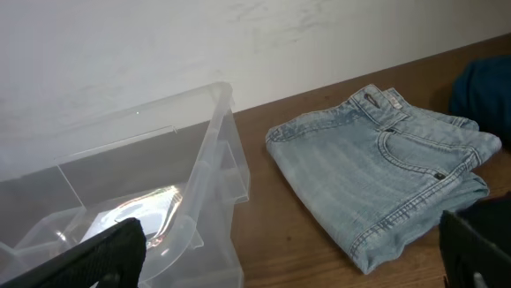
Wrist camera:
With respect to the container at pixel column 146, row 162, is the jeans at pixel column 377, row 156 on the right or the left as seen in the photo?
Answer:
Right
moving the gripper 70cm forward: do the fingertips end up past the container at pixel column 146, row 162?
Answer:
Yes
Would the gripper fingertips overshoot the jeans at pixel column 377, row 156 given a forward move of 10cm?
Answer:
No
